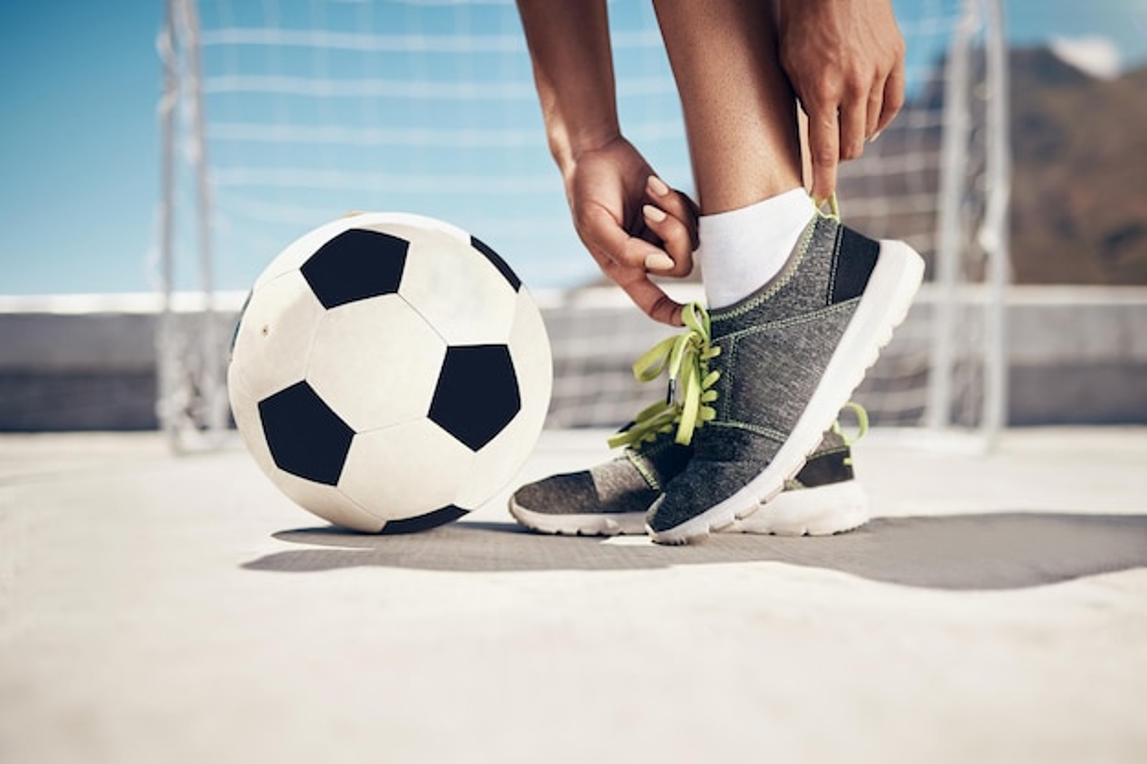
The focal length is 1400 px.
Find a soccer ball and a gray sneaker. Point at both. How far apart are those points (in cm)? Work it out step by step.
Soccer ball: at (389, 371), depth: about 95.2 cm
Gray sneaker: at (667, 458), depth: about 104.3 cm
Gap in the image plane: about 20.5 cm
Depth gap = 104.3 - 95.2 = 9.1 cm
Straight-line distance = sqrt(gap in the image plane^2 + depth gap^2) = sqrt(20.5^2 + 9.1^2) = 22.4 cm
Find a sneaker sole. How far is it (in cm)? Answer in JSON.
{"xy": [827, 394], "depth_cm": 95.3}
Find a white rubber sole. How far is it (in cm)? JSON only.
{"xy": [770, 521], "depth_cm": 100.6}
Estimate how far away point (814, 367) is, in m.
0.957
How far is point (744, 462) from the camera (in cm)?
94.4
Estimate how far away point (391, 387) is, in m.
0.951
